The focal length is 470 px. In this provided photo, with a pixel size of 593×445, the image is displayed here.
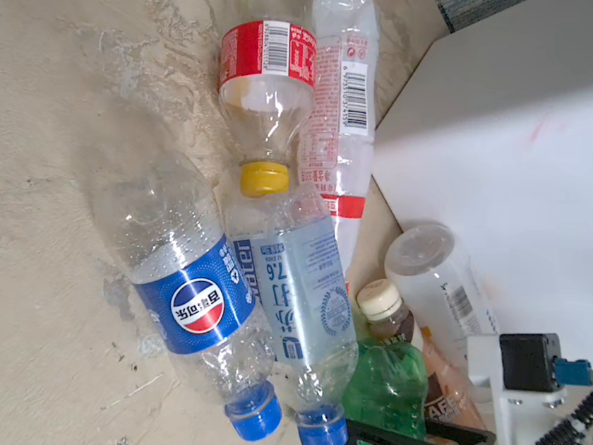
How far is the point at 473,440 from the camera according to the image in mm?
349

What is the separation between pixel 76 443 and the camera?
0.757 ft

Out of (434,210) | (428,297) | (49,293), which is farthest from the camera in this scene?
(434,210)

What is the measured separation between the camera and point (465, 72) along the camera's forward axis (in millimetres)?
420

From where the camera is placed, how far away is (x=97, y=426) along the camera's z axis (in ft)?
0.784

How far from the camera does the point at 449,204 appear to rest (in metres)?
0.399

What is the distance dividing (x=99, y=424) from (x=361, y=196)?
0.215 m

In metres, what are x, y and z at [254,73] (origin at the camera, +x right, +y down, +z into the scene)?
(-0.027, -0.082, 0.279)

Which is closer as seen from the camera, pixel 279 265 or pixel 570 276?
pixel 279 265

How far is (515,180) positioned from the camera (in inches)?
13.93

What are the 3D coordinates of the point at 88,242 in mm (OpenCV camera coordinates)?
(-114, 10, 245)

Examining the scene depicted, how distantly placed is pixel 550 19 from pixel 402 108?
0.410 feet

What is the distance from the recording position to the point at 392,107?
18.29 inches

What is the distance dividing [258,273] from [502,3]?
17.09 inches

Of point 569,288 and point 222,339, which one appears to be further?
point 569,288

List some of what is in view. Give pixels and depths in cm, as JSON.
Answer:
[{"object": "Pepsi bottle", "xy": [195, 303], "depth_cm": 22.8}]

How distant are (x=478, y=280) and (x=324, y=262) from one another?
0.198m

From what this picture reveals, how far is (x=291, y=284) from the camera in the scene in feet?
0.913
